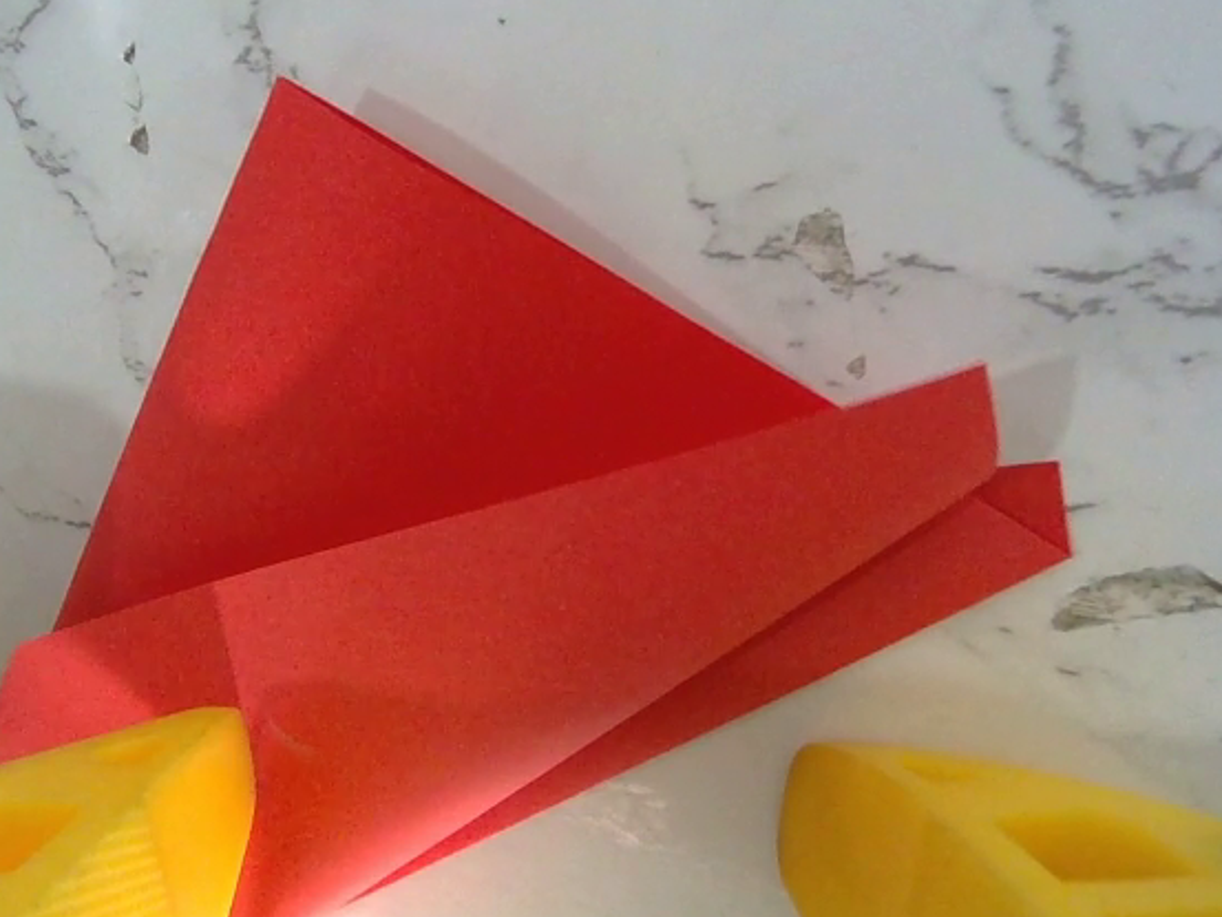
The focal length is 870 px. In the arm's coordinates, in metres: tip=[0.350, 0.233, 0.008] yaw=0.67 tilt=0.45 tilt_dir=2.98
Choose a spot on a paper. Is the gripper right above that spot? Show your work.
Paper: at (476, 509)
Where the gripper would land: (537, 758)
Gap right in the image ≈ -0.007 m
Gap up in the image ≈ 0.027 m
Image right, in the arm's axes = (cos(yaw), sin(yaw)) = (cos(0.67), sin(0.67)) = (0.784, 0.621)
Image up, in the arm's axes = (-sin(yaw), cos(yaw)) = (-0.621, 0.784)
Move = gap right × image right + gap up × image up = -0.007 × (0.784, 0.621) + 0.027 × (-0.621, 0.784) = (-0.022, 0.017) m
Goal = tip + move = (0.350, 0.233) + (-0.022, 0.017) = (0.328, 0.250) m
Length of the move = √((-0.022)² + 0.017²) = 0.028 m
Lined up (within 0.02 m)? 0.028 ≥ 0.02, so no
